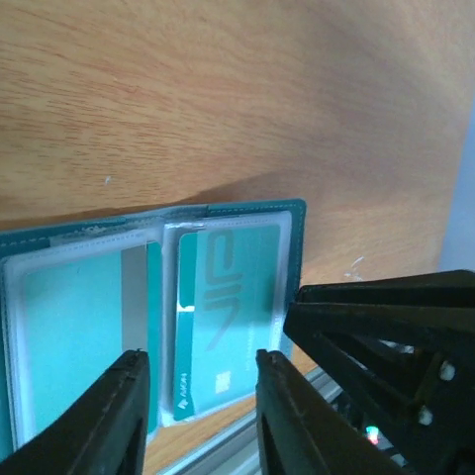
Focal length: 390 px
### State the lateral offset of the teal credit card near (229, 276) with respect to the gripper tips. Use meters.
0.011 to the right

### Give me the range from the camera to the teal credit card near (229, 276). Use meters. Leave out the unit.
0.172

